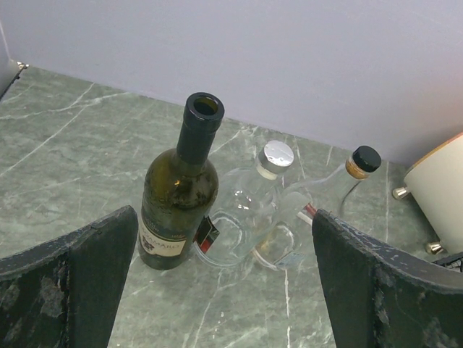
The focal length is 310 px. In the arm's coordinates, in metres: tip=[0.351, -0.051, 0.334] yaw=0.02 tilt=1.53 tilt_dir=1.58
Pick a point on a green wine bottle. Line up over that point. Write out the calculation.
Green wine bottle: at (180, 184)
Spot straight below the gripper: (151, 333)
Error right in the image ≈ -0.010 m, after correcting for the viewing angle (in raw pixels, the point is right of the landing spot)
Error up in the image ≈ 0.092 m
Image right, in the arm's axes = (cos(yaw), sin(yaw)) = (cos(0.02), sin(0.02)) = (1.000, 0.020)
Image up, in the arm's axes = (-sin(yaw), cos(yaw)) = (-0.020, 1.000)
Move = error right × image right + error up × image up = -0.010 × (1.000, 0.020) + 0.092 × (-0.020, 1.000) = (-0.012, 0.092) m
Goal = tip + move = (0.351, -0.051) + (-0.012, 0.092) = (0.339, 0.041) m
Length of the move = √((-0.012)² + 0.092²) = 0.093 m
Lined up before the move (within 0.02 m)? 0.093 ≥ 0.02, so no
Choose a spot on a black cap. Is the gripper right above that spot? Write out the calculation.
Black cap: at (366, 157)
Spot straight below the gripper: (151, 333)
Error right in the image ≈ 0.165 m
Error up in the image ≈ 0.131 m
Image right, in the arm's axes = (cos(yaw), sin(yaw)) = (cos(0.02), sin(0.02)) = (1.000, 0.020)
Image up, in the arm's axes = (-sin(yaw), cos(yaw)) = (-0.020, 1.000)
Move = error right × image right + error up × image up = 0.165 × (1.000, 0.020) + 0.131 × (-0.020, 1.000) = (0.162, 0.134) m
Goal = tip + move = (0.351, -0.051) + (0.162, 0.134) = (0.513, 0.083) m
Length of the move = √(0.162² + 0.134²) = 0.210 m
Lined up (within 0.02 m)? 0.210 ≥ 0.02, so no
